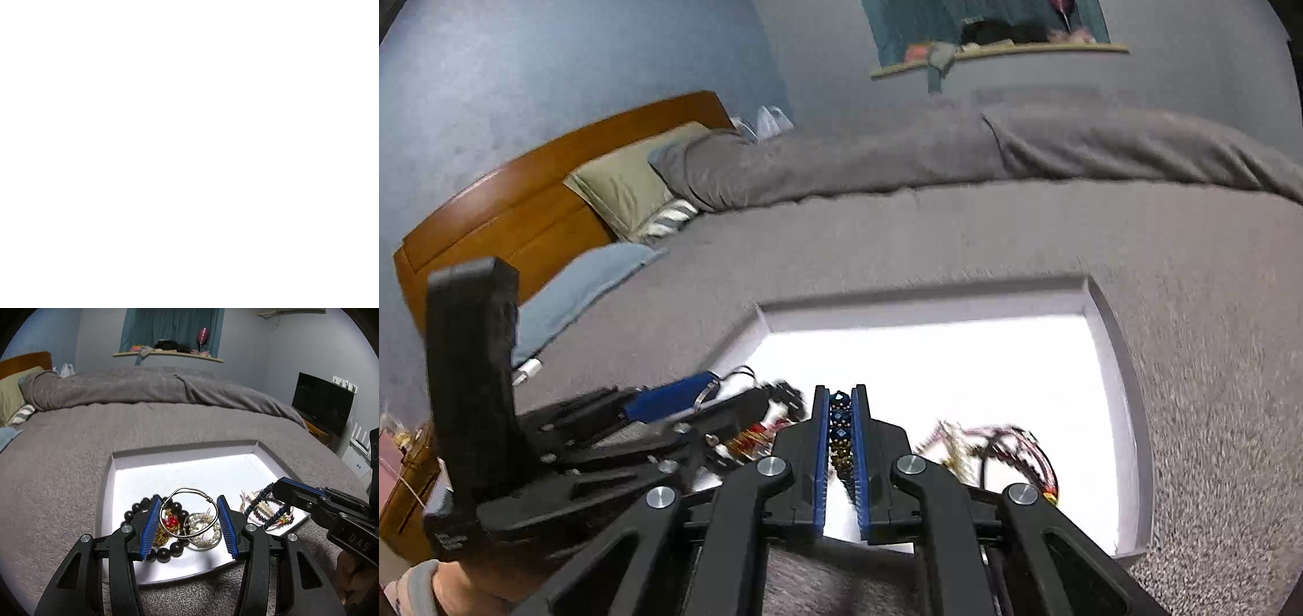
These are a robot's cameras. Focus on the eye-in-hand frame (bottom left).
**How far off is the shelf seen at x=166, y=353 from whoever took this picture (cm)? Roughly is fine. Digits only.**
159

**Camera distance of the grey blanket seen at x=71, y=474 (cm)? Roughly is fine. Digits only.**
20

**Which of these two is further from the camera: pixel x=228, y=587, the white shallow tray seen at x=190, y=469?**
white shallow tray seen at x=190, y=469

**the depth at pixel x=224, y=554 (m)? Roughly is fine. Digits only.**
0.14

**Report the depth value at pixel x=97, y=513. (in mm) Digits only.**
124

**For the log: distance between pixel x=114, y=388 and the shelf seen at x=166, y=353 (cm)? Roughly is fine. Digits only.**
161

